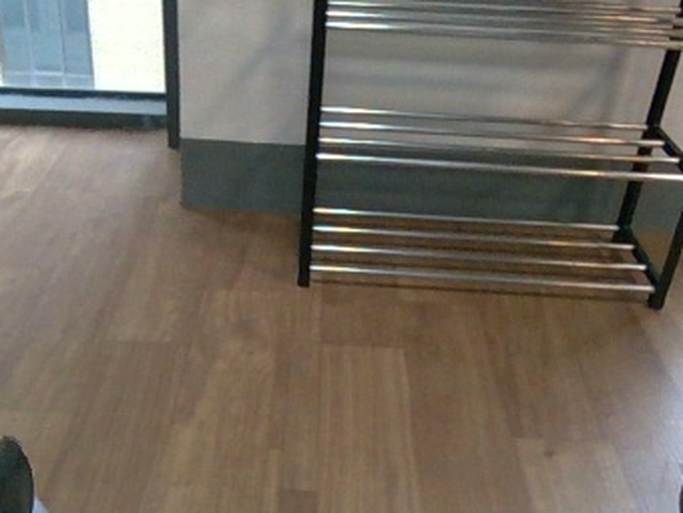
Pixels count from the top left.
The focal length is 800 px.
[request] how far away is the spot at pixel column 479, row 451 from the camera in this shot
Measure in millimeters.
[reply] 819 mm.
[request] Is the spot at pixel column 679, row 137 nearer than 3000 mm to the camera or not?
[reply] Yes.
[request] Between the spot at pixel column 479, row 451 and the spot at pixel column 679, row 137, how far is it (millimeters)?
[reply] 668 mm.
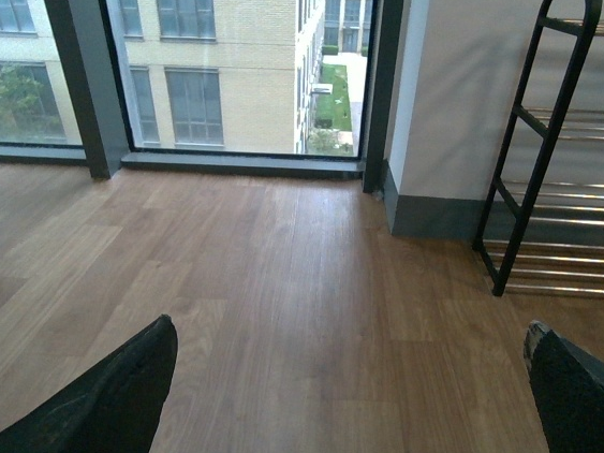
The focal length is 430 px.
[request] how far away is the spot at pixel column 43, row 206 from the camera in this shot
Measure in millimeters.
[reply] 1214 mm.
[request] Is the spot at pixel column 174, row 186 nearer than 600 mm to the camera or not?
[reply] No.
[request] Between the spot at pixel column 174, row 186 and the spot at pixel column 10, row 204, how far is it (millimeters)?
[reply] 456 mm.
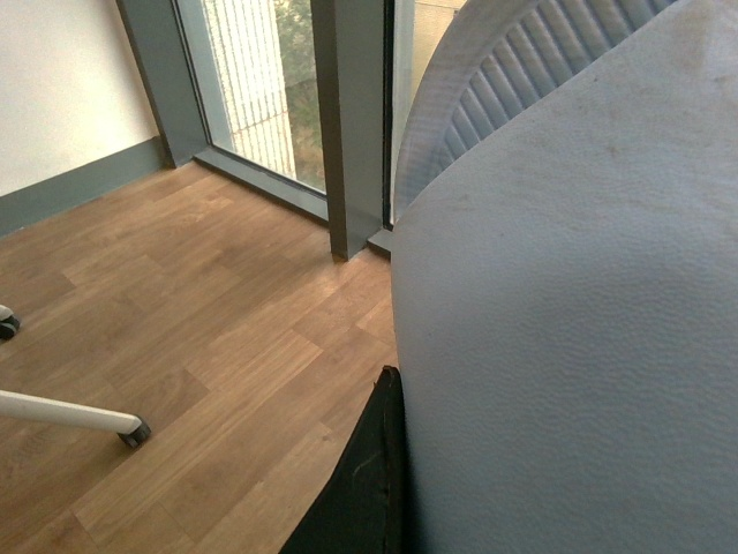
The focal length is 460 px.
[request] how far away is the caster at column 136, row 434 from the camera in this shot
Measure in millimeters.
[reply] 806 mm.
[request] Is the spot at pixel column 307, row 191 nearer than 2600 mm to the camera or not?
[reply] Yes.
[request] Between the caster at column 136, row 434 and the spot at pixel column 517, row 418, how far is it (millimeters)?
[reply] 890 mm.
